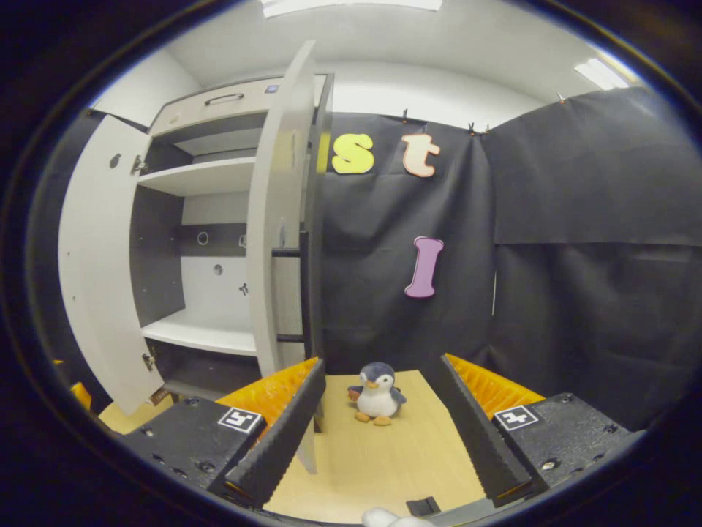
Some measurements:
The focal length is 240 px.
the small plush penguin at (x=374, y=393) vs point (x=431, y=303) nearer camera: the small plush penguin at (x=374, y=393)
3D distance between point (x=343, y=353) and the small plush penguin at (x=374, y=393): 40.5 centimetres
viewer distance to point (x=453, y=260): 101.9 centimetres
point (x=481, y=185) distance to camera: 97.8 centimetres
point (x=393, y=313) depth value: 102.7 centimetres
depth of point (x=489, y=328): 102.1 centimetres
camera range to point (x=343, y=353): 101.7 centimetres
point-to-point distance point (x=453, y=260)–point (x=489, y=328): 46.7 centimetres
